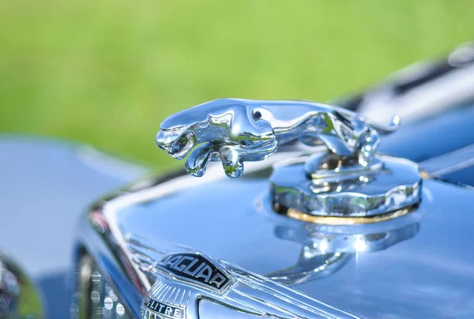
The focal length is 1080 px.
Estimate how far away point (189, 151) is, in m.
0.656
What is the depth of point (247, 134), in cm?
64.4
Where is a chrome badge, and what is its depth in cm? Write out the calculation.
Position in the image: (196, 271)
Opposite edges: (163, 259), (230, 283)
Size in pixels = sqrt((230 - 163)**2 + (283 - 259)**2) = 71 px
Actual size ~ 4.3 cm
Depth = focal length * actual size / size in pixels = 1080 * 4.3 / 71 = 65.4 cm
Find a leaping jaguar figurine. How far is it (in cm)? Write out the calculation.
Position in the image: (263, 132)
Opposite edges: (156, 136), (396, 127)
Size in pixels = sqrt((396 - 156)**2 + (136 - 127)**2) = 240 px
Actual size ~ 14.6 cm
Depth = focal length * actual size / size in pixels = 1080 * 14.6 / 240 = 65.7 cm
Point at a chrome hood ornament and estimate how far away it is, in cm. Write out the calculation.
Position in the image: (299, 177)
Opposite edges: (166, 120), (419, 191)
Size in pixels = sqrt((419 - 166)**2 + (191 - 120)**2) = 263 px
Actual size ~ 17.0 cm
Depth = focal length * actual size / size in pixels = 1080 * 17.0 / 263 = 69.8 cm
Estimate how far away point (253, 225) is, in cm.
72.3
